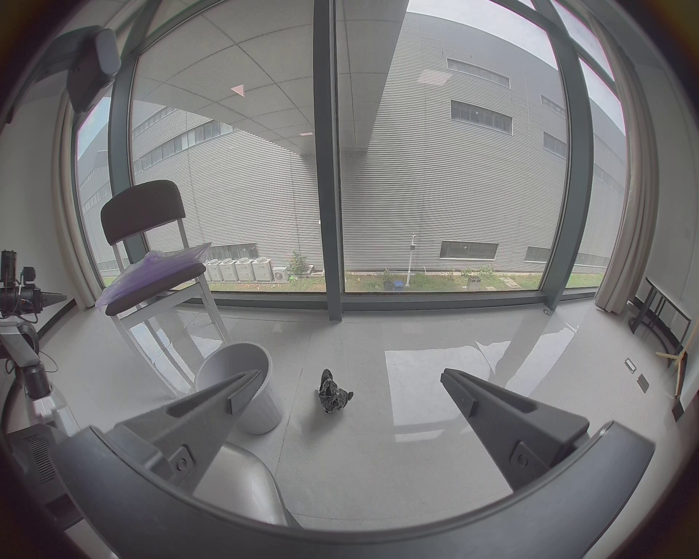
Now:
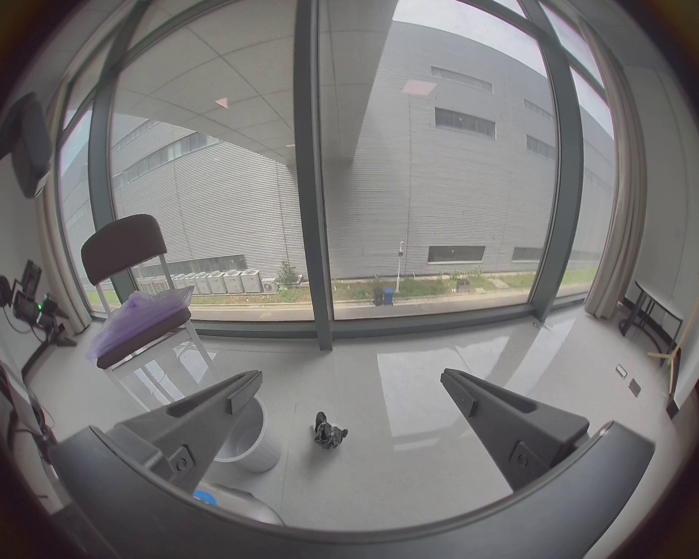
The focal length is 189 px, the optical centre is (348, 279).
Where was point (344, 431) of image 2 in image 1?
[350, 394]
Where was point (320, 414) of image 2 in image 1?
[326, 371]
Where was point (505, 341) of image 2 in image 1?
[516, 327]
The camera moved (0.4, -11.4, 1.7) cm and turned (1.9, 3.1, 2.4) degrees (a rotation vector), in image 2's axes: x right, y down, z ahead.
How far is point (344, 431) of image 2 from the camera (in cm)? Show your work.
Match in image 1: (350, 394)
Lens distortion: too large to triangulate
Depth ~ 50.2 cm
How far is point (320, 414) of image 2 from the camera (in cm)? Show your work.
Match in image 1: (326, 371)
Lens distortion: too large to triangulate
Depth ~ 49.3 cm
